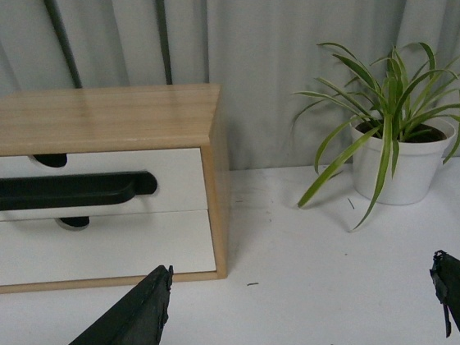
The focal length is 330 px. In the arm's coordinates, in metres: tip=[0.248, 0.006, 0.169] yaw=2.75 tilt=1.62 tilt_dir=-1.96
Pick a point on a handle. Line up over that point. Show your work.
Handle: pixel (75, 190)
Where the gripper would land: below the picture
Gap right in the picture ≈ -0.210 m
Gap up in the picture ≈ 0.229 m
Picture right, in the arm's axes = (cos(yaw), sin(yaw)) = (cos(2.75), sin(2.75)) = (-0.924, 0.382)
Picture up, in the arm's axes = (-sin(yaw), cos(yaw)) = (-0.382, -0.924)
Move = gap right · picture right + gap up · picture up = -0.210 · (-0.924, 0.382) + 0.229 · (-0.382, -0.924) = (0.107, -0.292) m
Goal = tip + move = (0.248, 0.006) + (0.107, -0.292) = (0.355, -0.286) m
Distance to move = √(0.107² + (-0.292)²) = 0.311 m
Lined up already (within 0.02 m)? 0.311 ≥ 0.02, so no
